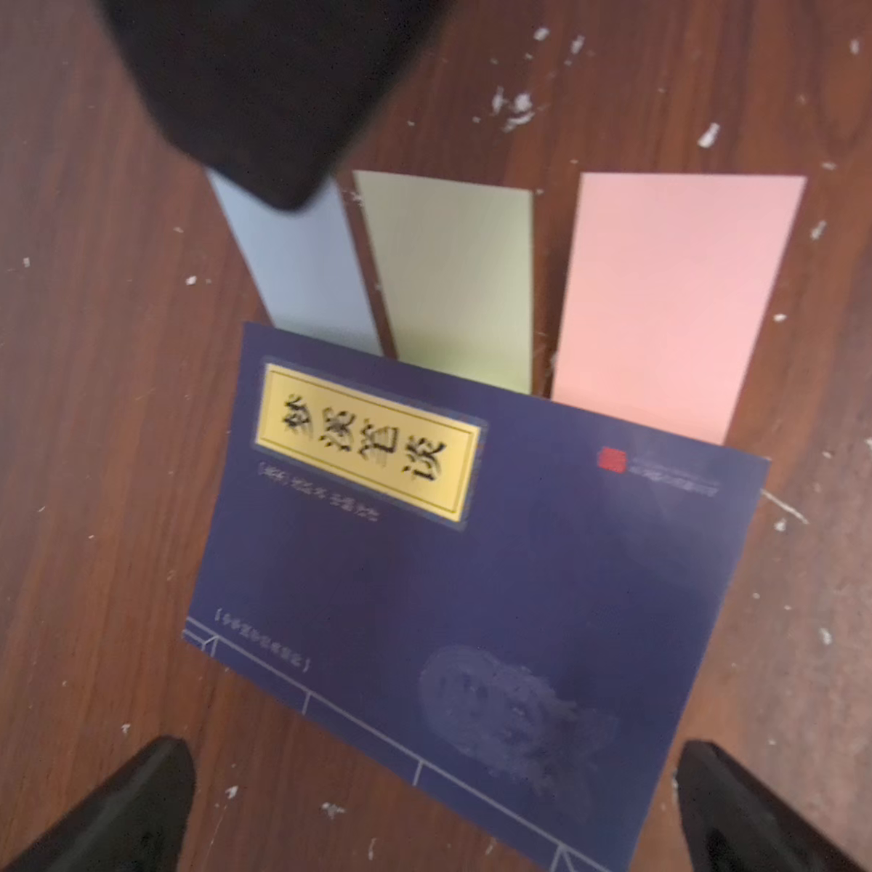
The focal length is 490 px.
With respect to the gripper tips, the lateral displacement of the pink note at (x=679, y=240) is 76 millimetres to the right.
The approach depth from the fingertips to the pink note at (x=679, y=240) is about 102 millimetres.
